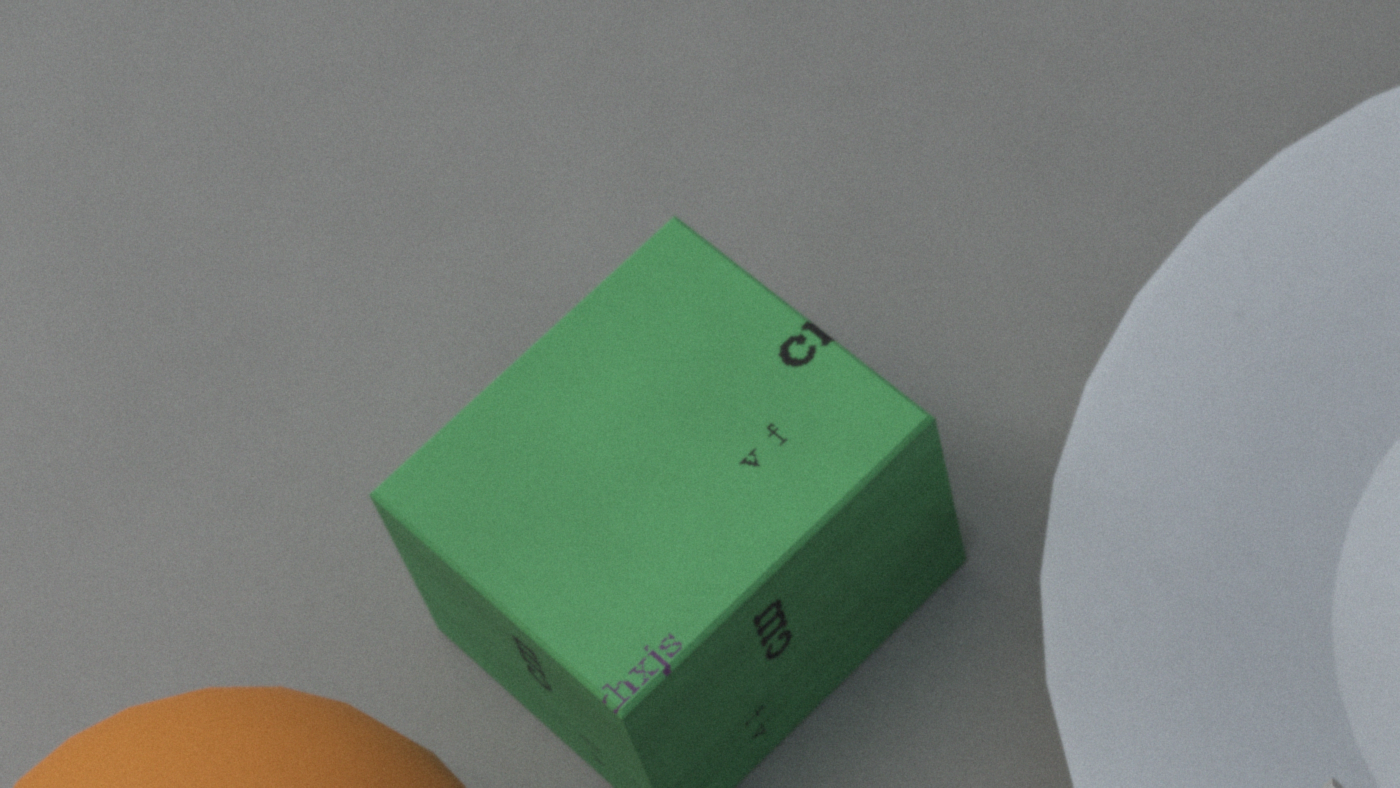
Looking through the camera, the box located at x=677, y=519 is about 48.9 cm away.
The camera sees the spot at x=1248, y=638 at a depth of 50.5 cm.
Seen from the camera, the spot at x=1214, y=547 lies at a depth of 51.1 cm.
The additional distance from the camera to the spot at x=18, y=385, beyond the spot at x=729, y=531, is 8.9 cm.
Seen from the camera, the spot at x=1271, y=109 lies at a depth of 56.2 cm.
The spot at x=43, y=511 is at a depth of 56.2 cm.
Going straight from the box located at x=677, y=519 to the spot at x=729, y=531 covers 0.8 cm.
